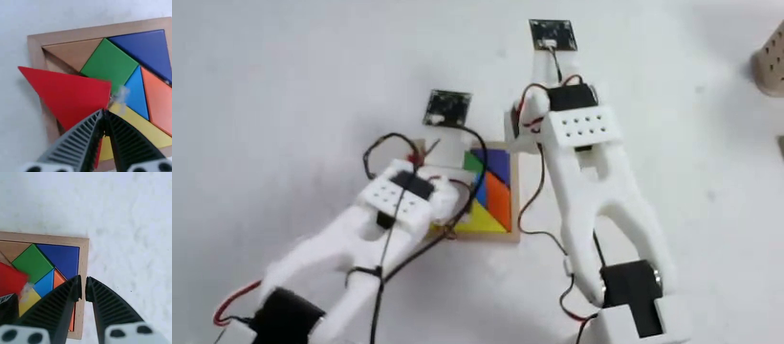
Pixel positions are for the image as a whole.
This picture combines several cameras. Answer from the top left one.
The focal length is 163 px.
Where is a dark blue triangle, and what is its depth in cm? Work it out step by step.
Pixel: (146, 46)
Edges: (139, 62), (163, 29)
Apparent span = √((163 − 139)² + (62 − 29)²) = 41 px
Physical span ≈ 3.0 cm
Distance from the camera = focal length × physical span ÷ apparent span = 163 × 3.0 ÷ 41 = 11.9 cm
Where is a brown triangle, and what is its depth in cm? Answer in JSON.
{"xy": [72, 52], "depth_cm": 12.0}
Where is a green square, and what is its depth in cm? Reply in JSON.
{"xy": [108, 64], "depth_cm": 12.2}
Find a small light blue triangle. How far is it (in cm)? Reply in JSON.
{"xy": [137, 93], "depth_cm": 12.8}
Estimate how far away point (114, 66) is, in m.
0.123
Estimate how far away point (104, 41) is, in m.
0.120
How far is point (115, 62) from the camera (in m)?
0.123
